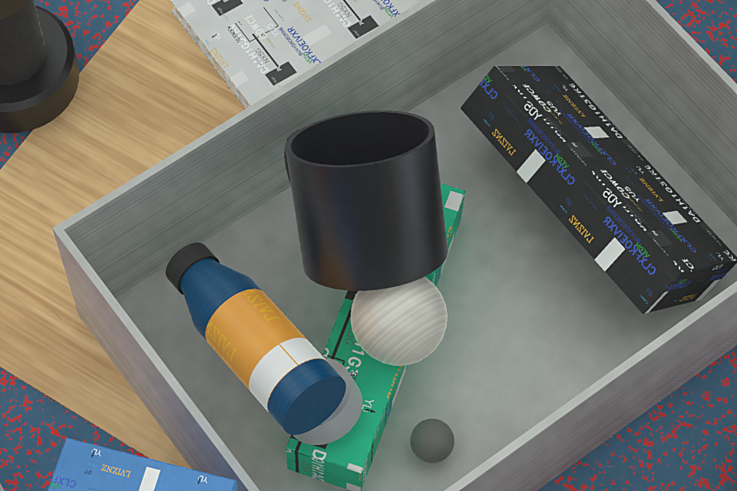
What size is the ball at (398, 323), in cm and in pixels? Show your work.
Actual span ~ 5.5 cm
Endpoints: (354, 334), (446, 313)
Span in the image = sqrt((446 - 354)**2 + (334 - 313)**2) = 94 px
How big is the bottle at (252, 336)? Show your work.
Actual span ~ 13.5 cm
Endpoints: (176, 252), (326, 418)
Span in the image = sqrt((326 - 176)**2 + (418 - 252)**2) = 224 px
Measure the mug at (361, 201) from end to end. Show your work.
Actual span ~ 8.4 cm
Endpoints: (295, 209), (441, 192)
Span in the image = sqrt((441 - 295)**2 + (209 - 192)**2) = 147 px
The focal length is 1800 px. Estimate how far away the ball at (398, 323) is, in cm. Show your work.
Depth = focal length * actual span / span in the image = 1800 * 5.5 / 94 = 105.3 cm
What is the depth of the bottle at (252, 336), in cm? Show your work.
Depth = focal length * actual span / span in the image = 1800 * 13.5 / 224 = 108.5 cm
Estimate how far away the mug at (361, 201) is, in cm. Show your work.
Depth = focal length * actual span / span in the image = 1800 * 8.4 / 147 = 102.9 cm
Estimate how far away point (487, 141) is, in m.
1.190
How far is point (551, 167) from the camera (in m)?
1.101
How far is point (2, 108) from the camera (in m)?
1.160
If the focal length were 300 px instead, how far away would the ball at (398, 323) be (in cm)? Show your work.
Depth = focal length * actual span / span in the image = 300 * 5.5 / 94 = 17.6 cm
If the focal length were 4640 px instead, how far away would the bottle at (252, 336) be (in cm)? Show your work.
Depth = focal length * actual span / span in the image = 4640 * 13.5 / 224 = 279.6 cm
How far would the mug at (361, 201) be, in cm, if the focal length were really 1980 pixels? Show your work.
Depth = focal length * actual span / span in the image = 1980 * 8.4 / 147 = 113.1 cm
